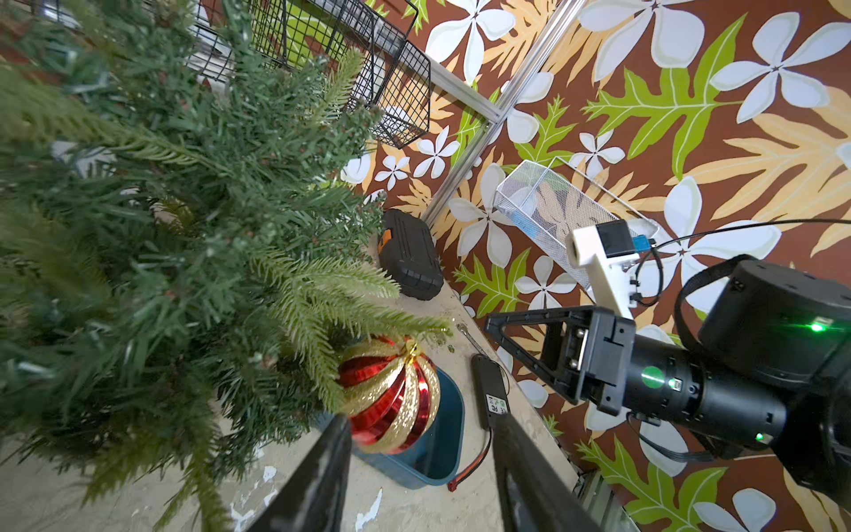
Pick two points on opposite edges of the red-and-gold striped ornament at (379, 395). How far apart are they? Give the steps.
Real span: about 6.1 cm
Edges: (346, 399), (439, 389)
Span in the image = sqrt((439 - 346)^2 + (399 - 389)^2) = 94 px
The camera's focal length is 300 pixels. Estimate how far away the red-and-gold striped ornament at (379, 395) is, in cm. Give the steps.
Distance = focal length * real span / span in the image = 300 * 6.1 / 94 = 19.5 cm
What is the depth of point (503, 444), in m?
0.084
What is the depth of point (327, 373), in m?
0.182
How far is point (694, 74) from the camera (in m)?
0.535
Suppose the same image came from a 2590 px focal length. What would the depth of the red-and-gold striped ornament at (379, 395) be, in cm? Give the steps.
Distance = focal length * real span / span in the image = 2590 * 6.1 / 94 = 168.1 cm
